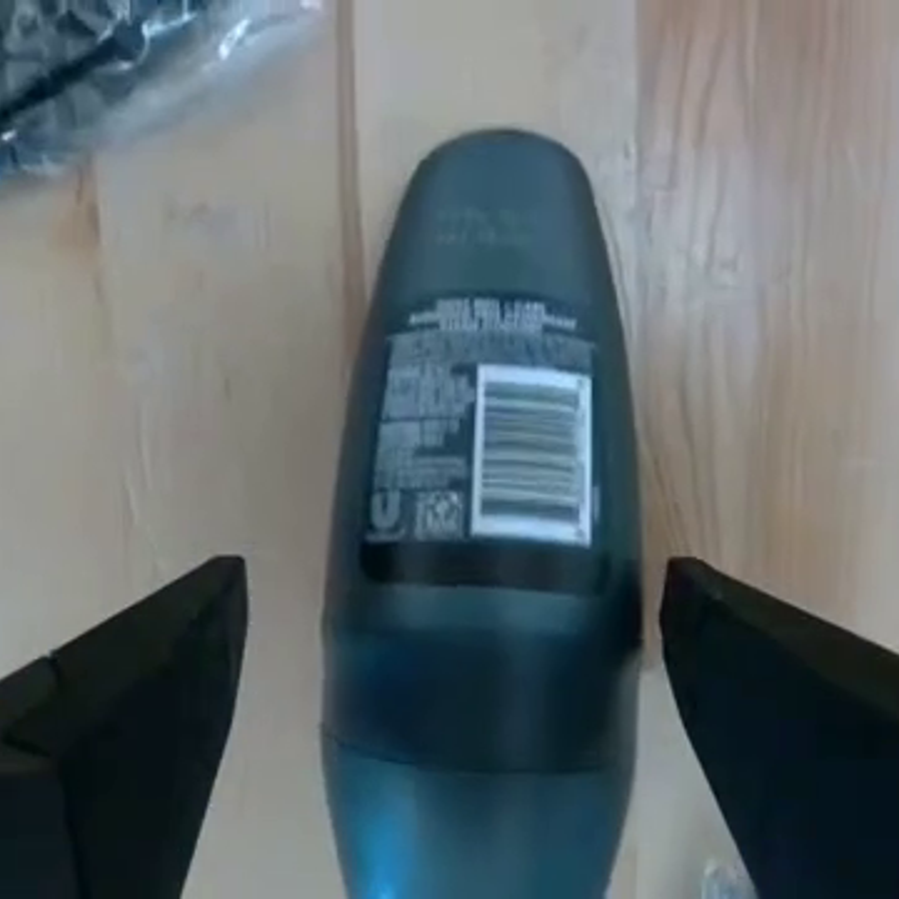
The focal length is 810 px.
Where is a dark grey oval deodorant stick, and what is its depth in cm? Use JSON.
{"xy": [485, 608], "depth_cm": 9.9}
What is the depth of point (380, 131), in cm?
12.8
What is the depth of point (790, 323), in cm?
12.7
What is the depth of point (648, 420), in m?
0.131
